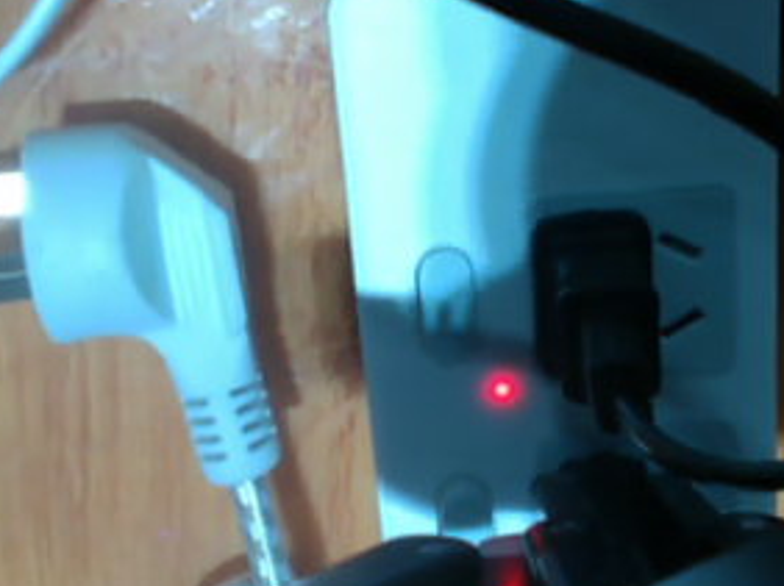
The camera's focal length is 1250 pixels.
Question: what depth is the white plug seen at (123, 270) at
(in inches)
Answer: About 8.0 inches

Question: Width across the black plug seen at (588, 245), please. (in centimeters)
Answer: About 1.9 centimeters

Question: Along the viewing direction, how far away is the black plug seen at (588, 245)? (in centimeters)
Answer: About 19.6 centimeters

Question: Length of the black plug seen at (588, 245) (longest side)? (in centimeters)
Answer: About 3.4 centimeters

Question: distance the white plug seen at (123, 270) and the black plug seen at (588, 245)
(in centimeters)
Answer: About 7.4 centimeters

